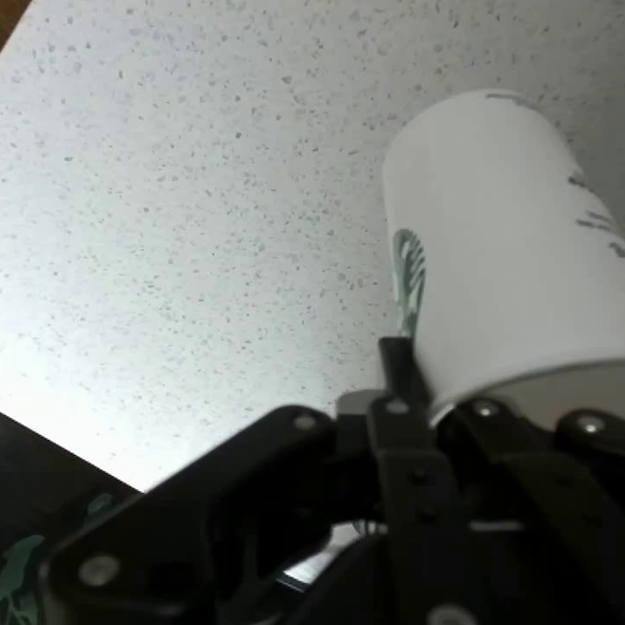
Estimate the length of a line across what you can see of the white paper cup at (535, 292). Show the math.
Actual size ≈ 5.9 cm
Opposite edges: (422, 373), (619, 233)
Size in pixels = √((619 − 422)² + (373 − 233)²) = 242 px
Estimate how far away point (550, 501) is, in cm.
9.2
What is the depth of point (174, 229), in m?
0.391
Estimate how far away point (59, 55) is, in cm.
33.3
